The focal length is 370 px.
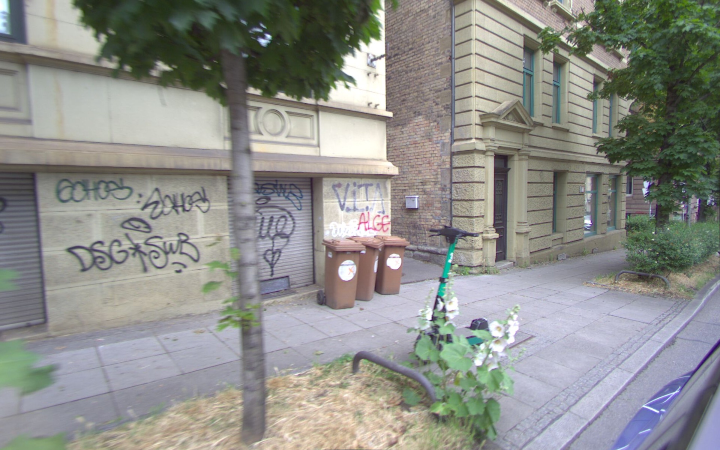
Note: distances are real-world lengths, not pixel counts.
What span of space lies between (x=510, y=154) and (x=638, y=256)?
3.72 meters

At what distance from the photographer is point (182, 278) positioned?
4.48 meters

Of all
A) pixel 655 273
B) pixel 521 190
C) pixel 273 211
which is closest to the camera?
pixel 273 211

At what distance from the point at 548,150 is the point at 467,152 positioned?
368 cm

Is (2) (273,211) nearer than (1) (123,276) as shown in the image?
No

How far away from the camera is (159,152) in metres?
4.19

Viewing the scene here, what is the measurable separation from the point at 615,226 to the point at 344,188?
15.0 meters

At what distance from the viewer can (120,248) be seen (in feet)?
13.3

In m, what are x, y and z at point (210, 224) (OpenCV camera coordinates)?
(-1.82, 0.04, 4.67)

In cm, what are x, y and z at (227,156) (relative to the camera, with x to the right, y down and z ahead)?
(-161, -78, 468)

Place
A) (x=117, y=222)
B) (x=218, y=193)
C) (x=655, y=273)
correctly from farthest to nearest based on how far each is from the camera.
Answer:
1. (x=655, y=273)
2. (x=218, y=193)
3. (x=117, y=222)

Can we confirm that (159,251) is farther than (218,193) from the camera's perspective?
No

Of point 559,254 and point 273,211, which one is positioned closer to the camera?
point 273,211

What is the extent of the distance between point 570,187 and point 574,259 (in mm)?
2368

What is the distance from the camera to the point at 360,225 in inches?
248

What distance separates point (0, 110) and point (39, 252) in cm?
134

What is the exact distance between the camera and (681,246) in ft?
22.5

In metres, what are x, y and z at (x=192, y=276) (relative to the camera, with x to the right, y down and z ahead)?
(-1.99, 0.65, 4.56)

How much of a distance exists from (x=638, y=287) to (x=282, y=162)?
7.04 metres

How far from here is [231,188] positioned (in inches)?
202

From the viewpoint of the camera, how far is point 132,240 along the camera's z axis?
13.6ft

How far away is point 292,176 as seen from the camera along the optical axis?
227 inches

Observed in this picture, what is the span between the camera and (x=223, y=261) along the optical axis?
482cm
